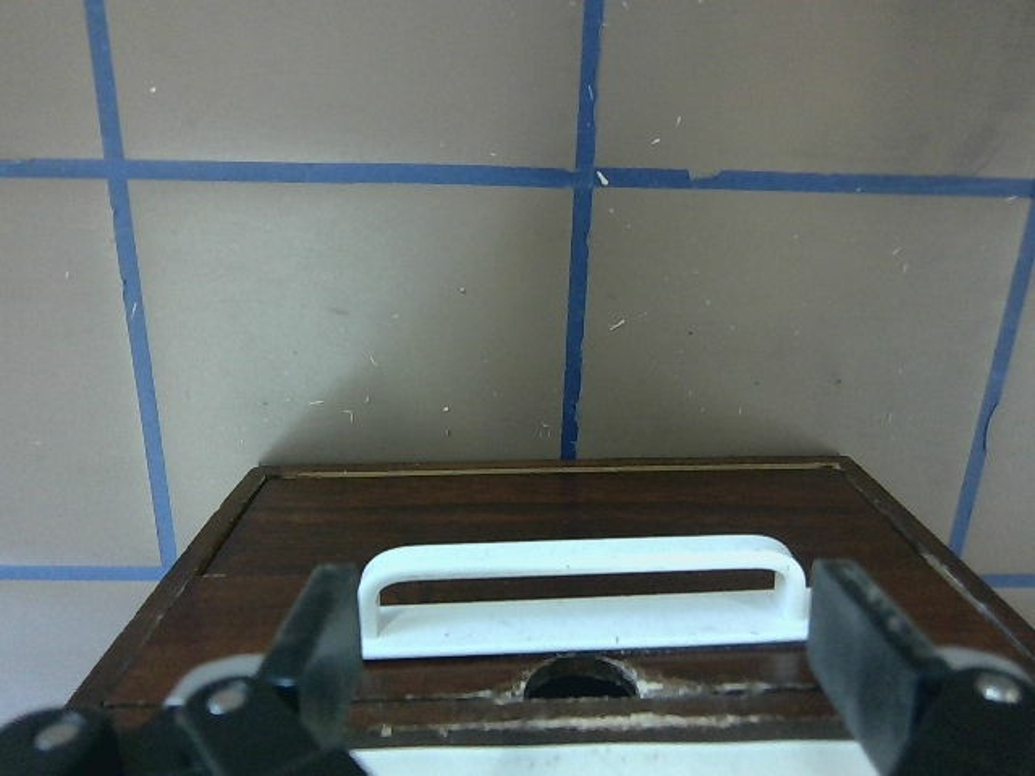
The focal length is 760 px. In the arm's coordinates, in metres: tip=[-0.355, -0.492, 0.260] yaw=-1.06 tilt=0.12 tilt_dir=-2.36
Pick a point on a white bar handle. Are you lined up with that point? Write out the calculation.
White bar handle: at (731, 615)
Spot straight below the gripper: (546, 302)
Offset right in the image ≈ 0.065 m
Offset up in the image ≈ -0.087 m
Image right, in the arm's axes = (cos(yaw), sin(yaw)) = (cos(-1.06), sin(-1.06)) = (0.489, -0.872)
Image up, in the arm's axes = (-sin(yaw), cos(yaw)) = (0.872, 0.489)
Move = offset right · image right + offset up · image up = 0.065 · (0.489, -0.872) + (-0.087) · (0.872, 0.489) = (-0.044, -0.099) m
Target = tip + move = (-0.355, -0.492) + (-0.044, -0.099) = (-0.399, -0.591) m
Length of the move = √((-0.044)² + (-0.099)²) = 0.108 m
Lined up (within 0.02 m)? 0.108 ≥ 0.02, so no
